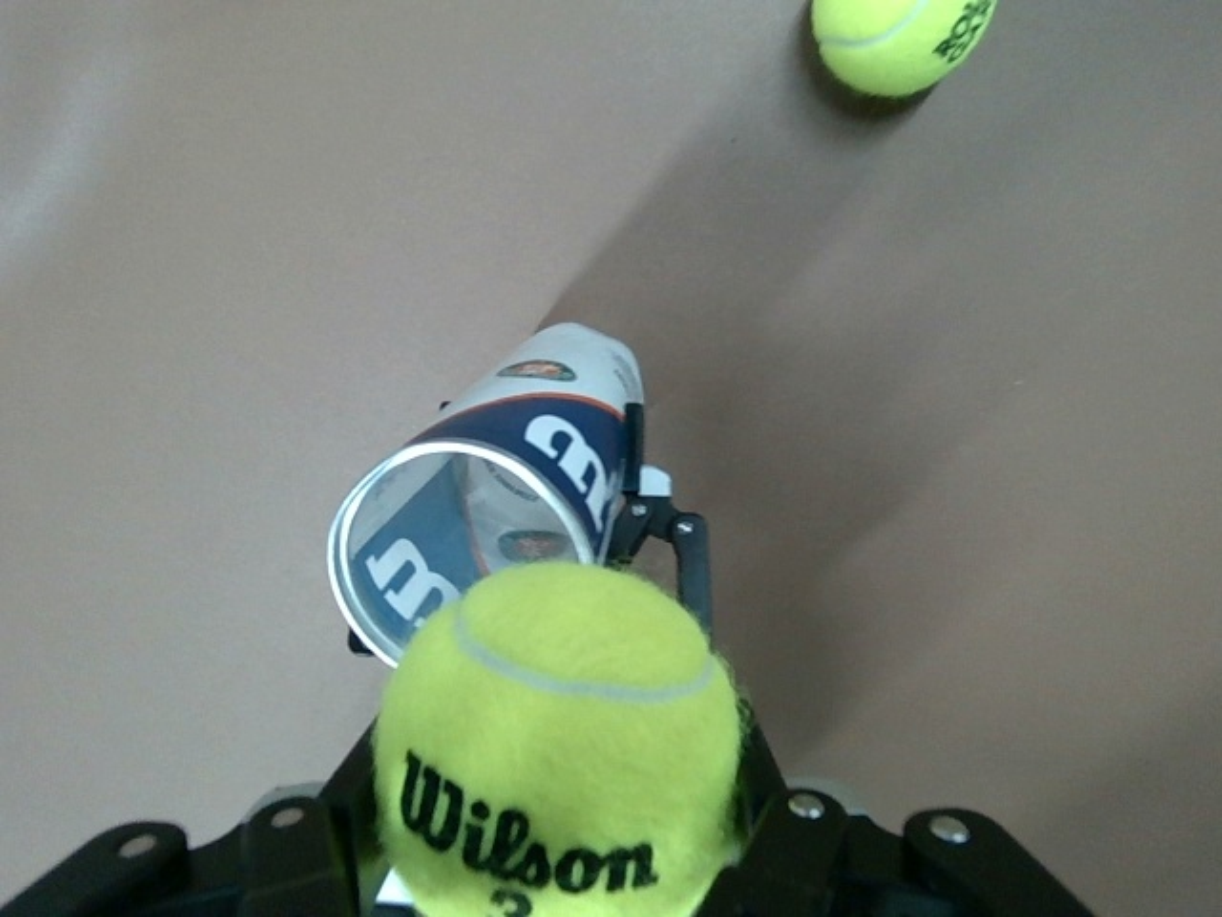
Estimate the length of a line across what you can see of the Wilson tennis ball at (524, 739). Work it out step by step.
Real size ≈ 6.4 cm
Opposite edges: (373, 739), (743, 739)
Apparent size = 743 - 373 = 370 px
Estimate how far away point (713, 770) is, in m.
0.12
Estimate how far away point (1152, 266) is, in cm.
34.3
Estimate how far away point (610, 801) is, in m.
0.11
